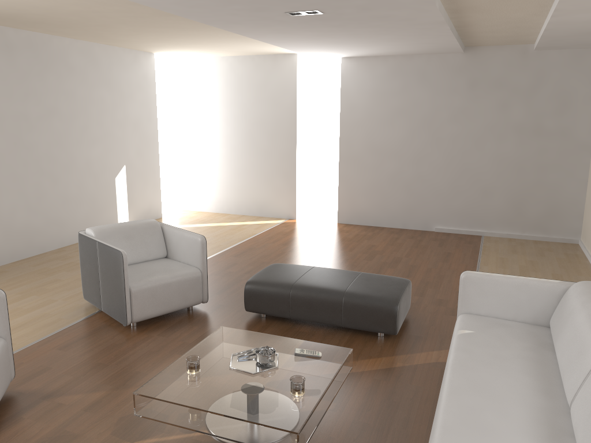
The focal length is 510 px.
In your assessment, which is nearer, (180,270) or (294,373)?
(294,373)

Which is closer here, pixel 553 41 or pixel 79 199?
pixel 553 41

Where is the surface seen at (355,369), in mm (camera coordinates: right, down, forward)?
(402, 997, 3445)

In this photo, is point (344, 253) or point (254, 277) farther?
point (344, 253)

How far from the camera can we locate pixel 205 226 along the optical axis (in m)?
7.75

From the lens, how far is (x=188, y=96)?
28.3ft

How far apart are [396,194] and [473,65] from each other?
81.3 inches

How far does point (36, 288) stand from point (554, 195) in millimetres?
6380

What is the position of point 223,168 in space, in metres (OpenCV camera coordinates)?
(-1.22, -0.90, 8.66)

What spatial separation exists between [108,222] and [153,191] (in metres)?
1.11

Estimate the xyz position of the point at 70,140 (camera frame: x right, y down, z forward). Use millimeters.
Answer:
(-2862, -1032, 6516)

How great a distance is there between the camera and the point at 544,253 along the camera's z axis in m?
6.38

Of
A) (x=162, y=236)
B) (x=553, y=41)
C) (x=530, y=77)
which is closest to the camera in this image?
(x=162, y=236)

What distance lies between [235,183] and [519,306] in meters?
5.97

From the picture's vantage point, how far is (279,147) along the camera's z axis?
8.21 m

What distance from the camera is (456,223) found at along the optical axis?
742 cm

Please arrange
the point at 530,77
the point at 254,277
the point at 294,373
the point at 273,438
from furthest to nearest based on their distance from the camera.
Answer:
the point at 530,77
the point at 254,277
the point at 294,373
the point at 273,438

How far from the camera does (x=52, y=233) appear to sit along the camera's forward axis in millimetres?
6360

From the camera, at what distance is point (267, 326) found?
4142 mm

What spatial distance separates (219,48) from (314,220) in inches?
118

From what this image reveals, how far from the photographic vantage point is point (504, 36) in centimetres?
598

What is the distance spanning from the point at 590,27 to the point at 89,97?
5.84 metres

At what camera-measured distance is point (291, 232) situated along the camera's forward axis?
7.45 meters
